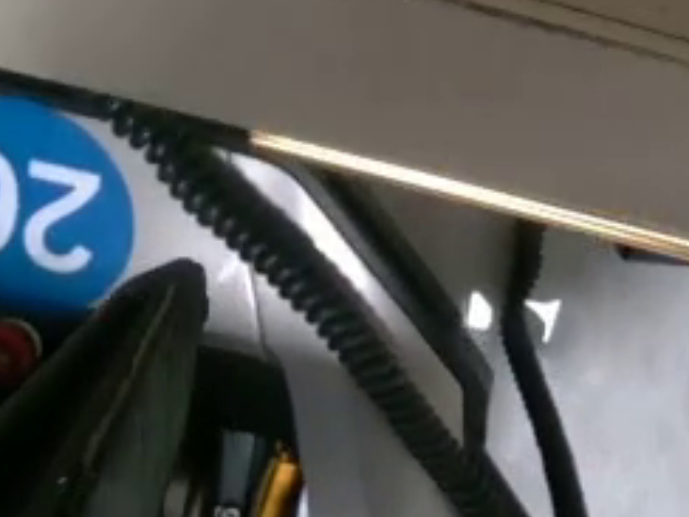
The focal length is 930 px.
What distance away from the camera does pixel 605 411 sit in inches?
27.18

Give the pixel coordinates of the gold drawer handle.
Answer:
(577, 221)

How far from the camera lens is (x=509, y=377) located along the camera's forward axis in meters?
0.662

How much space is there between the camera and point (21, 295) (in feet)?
1.358

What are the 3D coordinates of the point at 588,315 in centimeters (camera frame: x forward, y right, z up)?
(65.7, 18.0, -4.1)

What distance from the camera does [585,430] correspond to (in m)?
0.700

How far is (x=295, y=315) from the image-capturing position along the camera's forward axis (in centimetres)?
40.6

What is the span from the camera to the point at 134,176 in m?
0.384

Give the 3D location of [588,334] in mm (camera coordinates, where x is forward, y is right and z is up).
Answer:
(664, 182, -56)

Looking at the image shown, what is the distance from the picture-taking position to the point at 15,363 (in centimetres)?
41.9

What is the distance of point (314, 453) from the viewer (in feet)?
1.405
